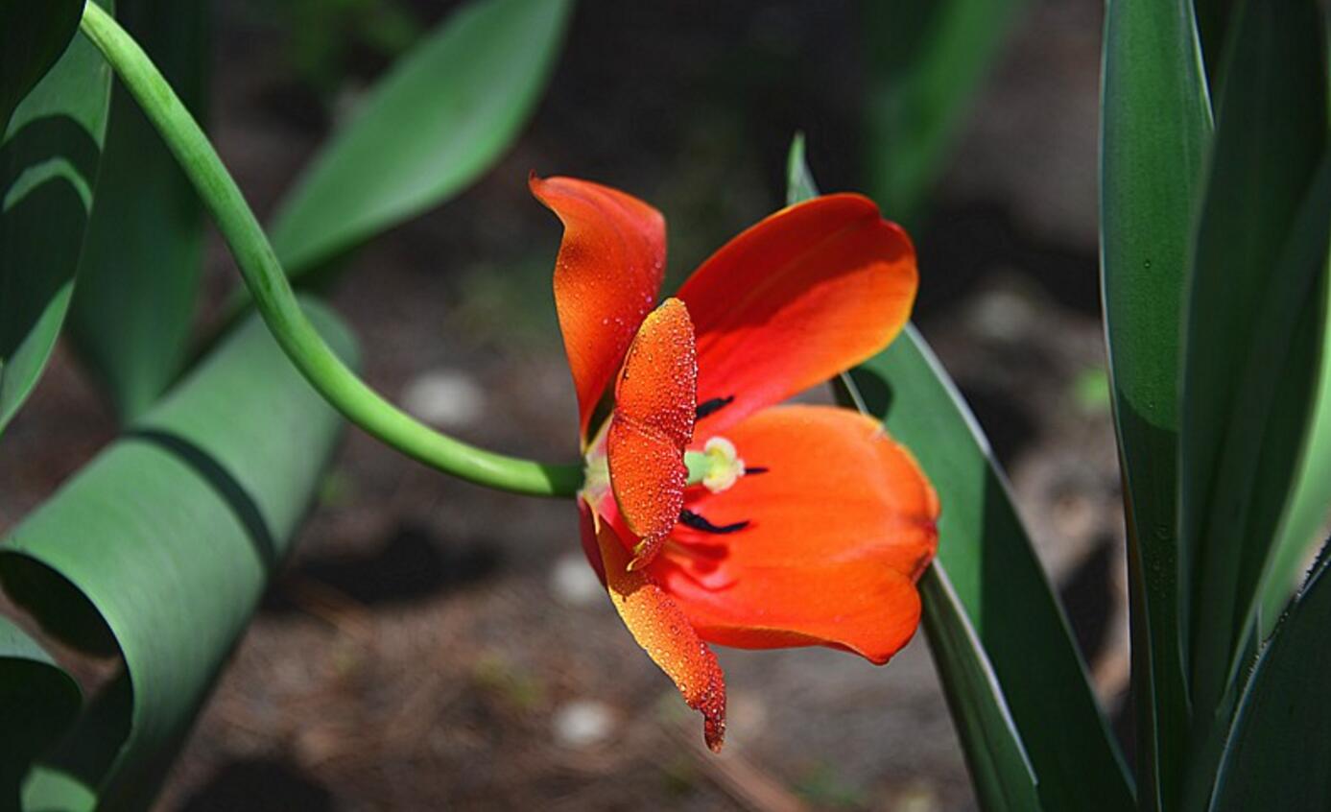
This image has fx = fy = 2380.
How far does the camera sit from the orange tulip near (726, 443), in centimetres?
44.2 cm.
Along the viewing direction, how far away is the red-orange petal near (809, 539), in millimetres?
433 mm.
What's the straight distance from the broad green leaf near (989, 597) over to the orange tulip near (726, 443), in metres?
0.063 m.
